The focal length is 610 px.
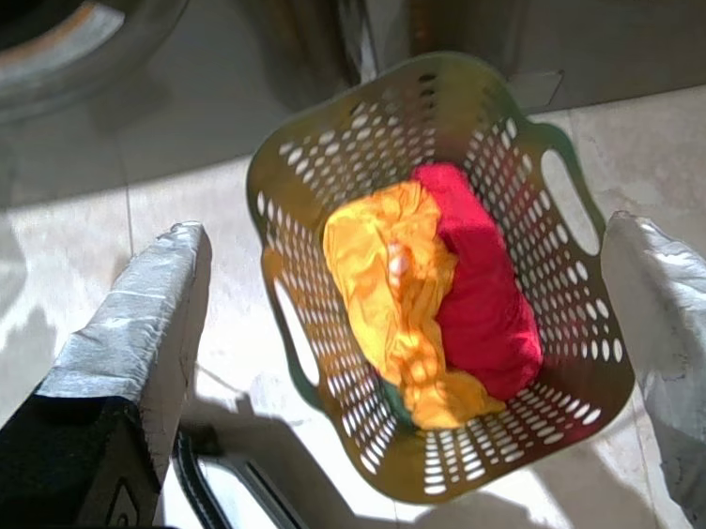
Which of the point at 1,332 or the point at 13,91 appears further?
the point at 1,332

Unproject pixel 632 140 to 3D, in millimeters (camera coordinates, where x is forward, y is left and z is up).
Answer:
(848, -396, 176)

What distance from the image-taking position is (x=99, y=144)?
75.7 centimetres

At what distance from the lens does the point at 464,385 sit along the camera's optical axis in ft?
2.351

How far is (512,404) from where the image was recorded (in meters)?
0.729

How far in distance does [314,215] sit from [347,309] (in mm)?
133

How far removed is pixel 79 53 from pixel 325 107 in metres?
0.254

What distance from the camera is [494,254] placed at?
0.740 metres

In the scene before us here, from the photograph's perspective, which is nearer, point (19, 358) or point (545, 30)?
point (545, 30)

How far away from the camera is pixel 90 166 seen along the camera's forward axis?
808mm

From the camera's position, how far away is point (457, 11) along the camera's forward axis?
574mm

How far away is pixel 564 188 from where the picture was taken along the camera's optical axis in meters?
0.528

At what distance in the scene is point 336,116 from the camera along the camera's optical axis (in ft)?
1.994

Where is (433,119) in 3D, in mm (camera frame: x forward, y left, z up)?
(694, -92, 167)

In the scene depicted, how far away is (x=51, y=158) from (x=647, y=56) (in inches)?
29.33

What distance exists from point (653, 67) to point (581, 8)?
0.214 metres

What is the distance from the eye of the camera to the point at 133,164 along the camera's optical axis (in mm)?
834

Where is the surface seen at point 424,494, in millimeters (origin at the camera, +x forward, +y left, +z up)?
(551, -66, -210)

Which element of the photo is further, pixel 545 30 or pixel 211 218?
pixel 211 218

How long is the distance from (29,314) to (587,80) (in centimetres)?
85.6

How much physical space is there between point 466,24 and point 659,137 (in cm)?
40.7
